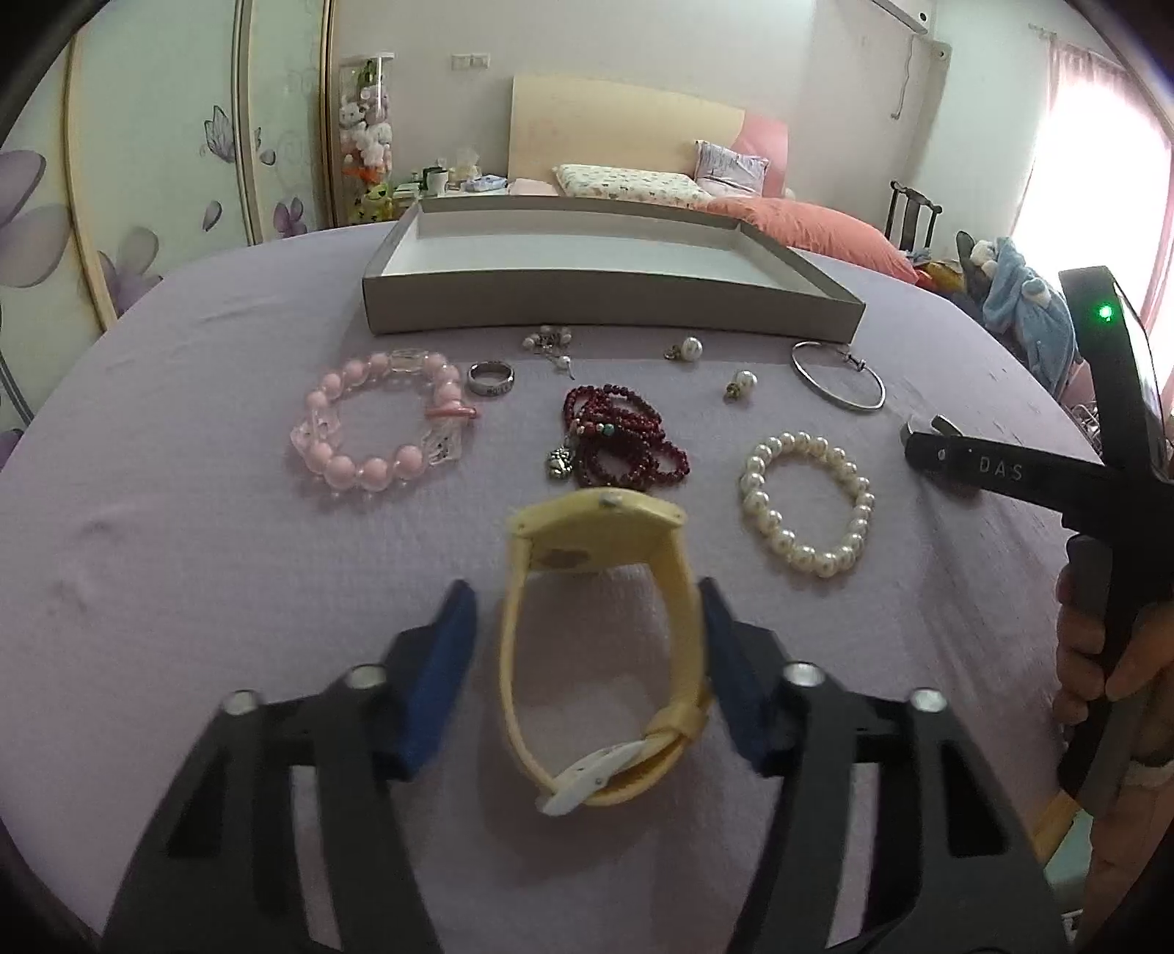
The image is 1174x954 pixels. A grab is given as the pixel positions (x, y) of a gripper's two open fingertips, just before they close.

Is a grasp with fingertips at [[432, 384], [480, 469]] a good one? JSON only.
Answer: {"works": false, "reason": "blocked"}

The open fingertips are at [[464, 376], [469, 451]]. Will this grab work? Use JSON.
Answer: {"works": false, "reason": "blocked"}

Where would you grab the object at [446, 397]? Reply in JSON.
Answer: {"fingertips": [[401, 418], [503, 405]]}

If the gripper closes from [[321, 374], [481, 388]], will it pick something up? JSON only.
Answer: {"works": true}

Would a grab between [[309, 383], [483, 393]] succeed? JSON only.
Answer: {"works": false, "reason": "blocked"}

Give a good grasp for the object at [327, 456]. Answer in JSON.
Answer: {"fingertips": [[310, 386], [479, 387]]}

